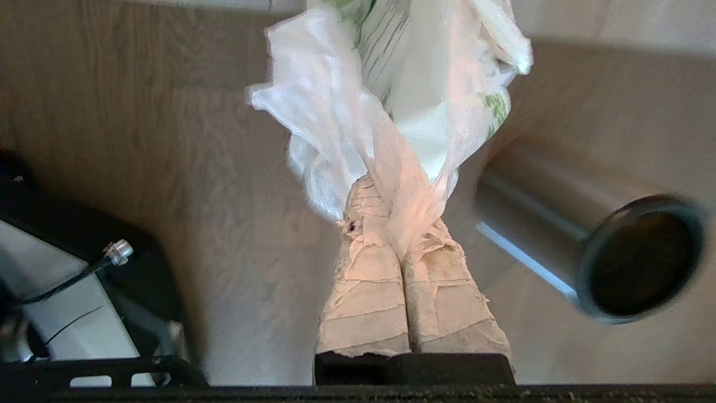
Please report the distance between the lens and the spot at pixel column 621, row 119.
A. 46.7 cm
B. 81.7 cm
B. 81.7 cm
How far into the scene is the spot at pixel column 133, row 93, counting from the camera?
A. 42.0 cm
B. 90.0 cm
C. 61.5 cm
C. 61.5 cm
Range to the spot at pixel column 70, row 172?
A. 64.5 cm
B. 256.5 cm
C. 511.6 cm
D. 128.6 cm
A. 64.5 cm
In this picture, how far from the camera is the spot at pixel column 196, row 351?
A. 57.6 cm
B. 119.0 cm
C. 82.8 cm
C. 82.8 cm
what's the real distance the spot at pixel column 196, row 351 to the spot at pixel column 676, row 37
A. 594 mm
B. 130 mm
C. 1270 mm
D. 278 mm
C. 1270 mm
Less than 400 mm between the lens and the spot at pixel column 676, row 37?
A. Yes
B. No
B. No
